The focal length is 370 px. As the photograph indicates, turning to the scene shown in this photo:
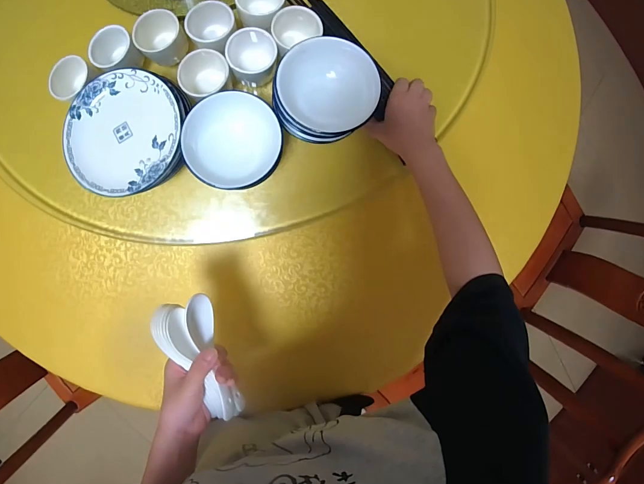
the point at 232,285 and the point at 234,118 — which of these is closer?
the point at 234,118

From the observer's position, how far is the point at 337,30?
0.461 metres

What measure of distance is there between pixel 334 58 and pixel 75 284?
1.651 ft

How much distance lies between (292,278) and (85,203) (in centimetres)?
33.5

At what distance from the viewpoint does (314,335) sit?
55.1 cm

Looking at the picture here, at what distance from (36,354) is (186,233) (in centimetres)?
38.2

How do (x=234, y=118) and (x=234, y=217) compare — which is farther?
(x=234, y=217)

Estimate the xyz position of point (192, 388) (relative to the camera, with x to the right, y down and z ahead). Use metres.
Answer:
(-0.122, 0.145, 0.326)

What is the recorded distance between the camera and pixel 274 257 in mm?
527

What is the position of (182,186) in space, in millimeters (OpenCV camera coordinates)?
(-193, -78, 486)

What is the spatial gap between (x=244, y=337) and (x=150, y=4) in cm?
53.3

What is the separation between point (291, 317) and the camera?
53.9 centimetres

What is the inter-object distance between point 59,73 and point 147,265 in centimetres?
31.6

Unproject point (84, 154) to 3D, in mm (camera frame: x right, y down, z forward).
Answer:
(-291, -109, 381)

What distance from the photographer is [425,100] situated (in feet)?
1.477

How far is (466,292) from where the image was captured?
371 millimetres

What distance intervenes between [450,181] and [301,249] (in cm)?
23.6

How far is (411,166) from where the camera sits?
40.5 cm

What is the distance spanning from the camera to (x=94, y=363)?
51.0 centimetres

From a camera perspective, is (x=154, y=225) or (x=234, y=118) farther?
(x=154, y=225)

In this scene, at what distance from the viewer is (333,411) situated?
0.511 m
